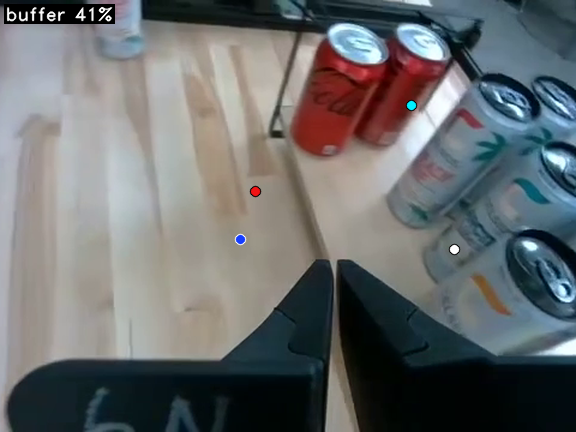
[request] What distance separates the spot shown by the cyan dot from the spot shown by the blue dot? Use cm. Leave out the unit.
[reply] 22.3
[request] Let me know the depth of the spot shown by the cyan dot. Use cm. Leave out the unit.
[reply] 39.6
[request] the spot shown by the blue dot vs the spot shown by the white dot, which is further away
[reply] spot shown by the blue dot
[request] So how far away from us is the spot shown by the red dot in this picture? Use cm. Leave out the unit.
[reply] 43.4
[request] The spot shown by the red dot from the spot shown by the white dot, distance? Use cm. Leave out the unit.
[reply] 21.4
